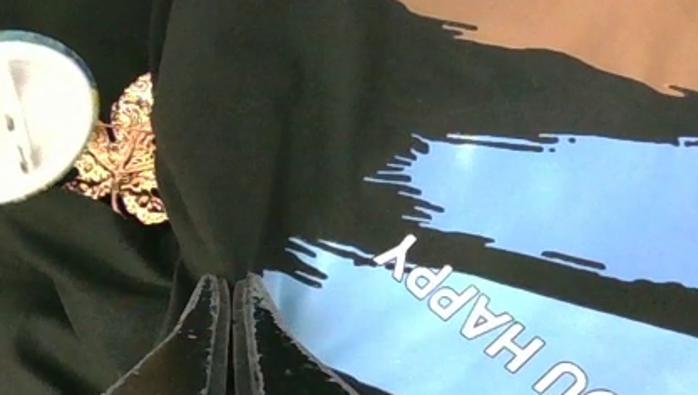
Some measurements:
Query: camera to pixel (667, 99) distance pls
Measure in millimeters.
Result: 209
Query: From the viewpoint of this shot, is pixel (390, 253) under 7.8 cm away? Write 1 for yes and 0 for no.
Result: 0
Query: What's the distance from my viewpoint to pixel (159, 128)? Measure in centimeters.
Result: 17.0
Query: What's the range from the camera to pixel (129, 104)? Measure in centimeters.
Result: 18.4
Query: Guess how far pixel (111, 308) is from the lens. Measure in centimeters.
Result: 17.7
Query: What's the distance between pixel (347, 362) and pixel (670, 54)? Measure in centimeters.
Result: 11.9
